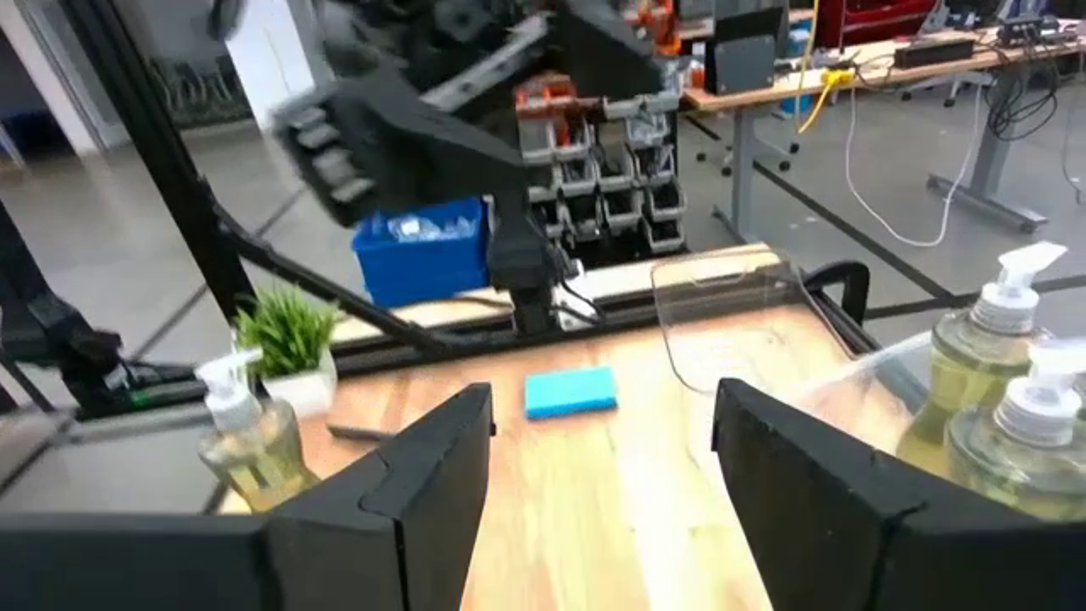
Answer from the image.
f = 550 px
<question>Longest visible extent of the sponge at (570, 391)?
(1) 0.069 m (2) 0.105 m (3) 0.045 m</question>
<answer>(2) 0.105 m</answer>
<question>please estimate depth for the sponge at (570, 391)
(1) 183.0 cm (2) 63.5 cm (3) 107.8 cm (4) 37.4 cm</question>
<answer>(2) 63.5 cm</answer>
